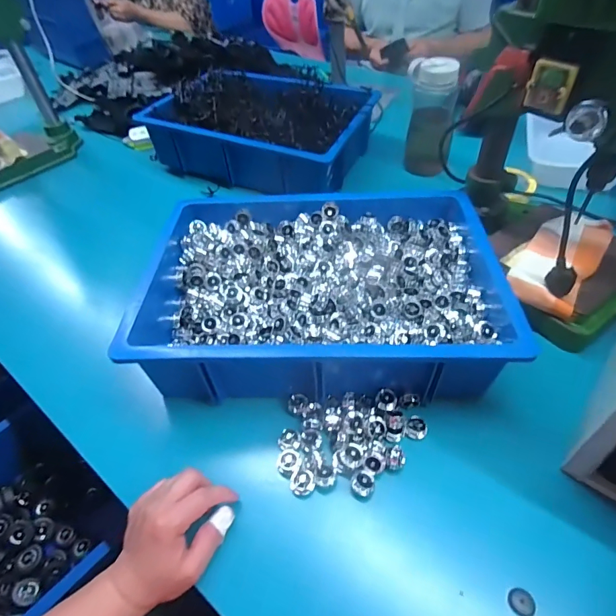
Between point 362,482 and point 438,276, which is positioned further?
point 438,276

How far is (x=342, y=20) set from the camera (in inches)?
39.80

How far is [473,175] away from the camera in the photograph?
2.132 ft

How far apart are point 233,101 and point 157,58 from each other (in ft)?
1.369

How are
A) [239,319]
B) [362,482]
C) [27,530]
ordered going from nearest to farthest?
[362,482] → [239,319] → [27,530]

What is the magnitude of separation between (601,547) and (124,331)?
542 mm

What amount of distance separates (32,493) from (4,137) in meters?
0.782

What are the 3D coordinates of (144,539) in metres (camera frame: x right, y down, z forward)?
(-0.149, 0.212, 0.365)

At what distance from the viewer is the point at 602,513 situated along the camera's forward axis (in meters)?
0.402

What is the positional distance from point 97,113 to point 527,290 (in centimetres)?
124.0

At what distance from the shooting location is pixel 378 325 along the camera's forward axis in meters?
0.511

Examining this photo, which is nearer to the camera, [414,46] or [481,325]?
[481,325]

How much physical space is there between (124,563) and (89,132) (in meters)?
1.102

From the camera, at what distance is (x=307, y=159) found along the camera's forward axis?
749 millimetres

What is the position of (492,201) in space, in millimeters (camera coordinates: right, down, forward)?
(302, -174, 652)

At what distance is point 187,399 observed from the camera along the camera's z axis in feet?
1.676

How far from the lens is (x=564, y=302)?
0.519 m

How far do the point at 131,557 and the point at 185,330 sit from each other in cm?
27.1

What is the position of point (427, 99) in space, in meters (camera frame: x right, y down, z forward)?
(0.235, -0.411, 0.785)

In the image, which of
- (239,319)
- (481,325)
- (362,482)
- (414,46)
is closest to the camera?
(362,482)

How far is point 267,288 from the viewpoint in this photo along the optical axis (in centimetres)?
58.2

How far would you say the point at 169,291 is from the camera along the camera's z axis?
1.881 feet

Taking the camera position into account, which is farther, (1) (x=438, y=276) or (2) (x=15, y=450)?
(2) (x=15, y=450)
